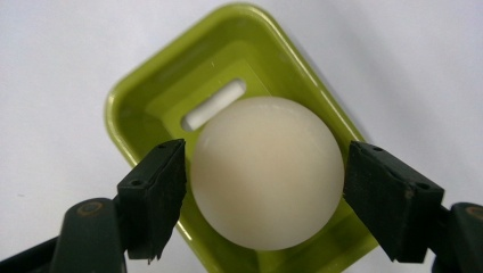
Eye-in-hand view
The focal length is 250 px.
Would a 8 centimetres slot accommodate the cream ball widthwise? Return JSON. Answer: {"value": true}
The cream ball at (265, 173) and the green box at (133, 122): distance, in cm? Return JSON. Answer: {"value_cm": 7.0}
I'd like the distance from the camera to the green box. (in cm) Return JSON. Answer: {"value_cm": 12.1}
